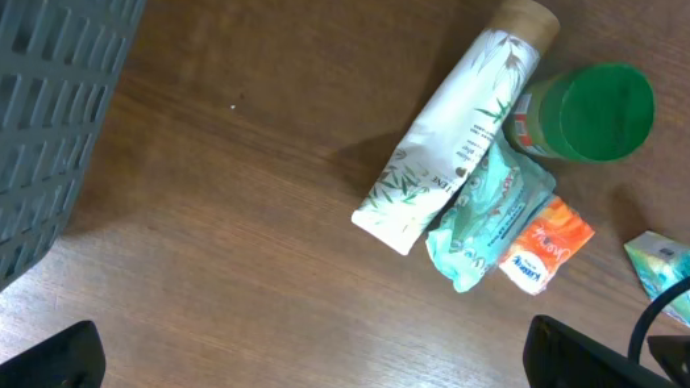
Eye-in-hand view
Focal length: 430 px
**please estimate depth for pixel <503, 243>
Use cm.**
34.5 cm or so.

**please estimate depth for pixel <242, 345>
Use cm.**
38.1 cm or so.

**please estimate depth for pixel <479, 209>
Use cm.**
33.7 cm or so.

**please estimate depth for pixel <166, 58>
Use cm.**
33.6 cm or so.

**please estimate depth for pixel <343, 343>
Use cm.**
39.1 cm or so.

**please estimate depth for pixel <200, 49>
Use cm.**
33.8 cm or so.

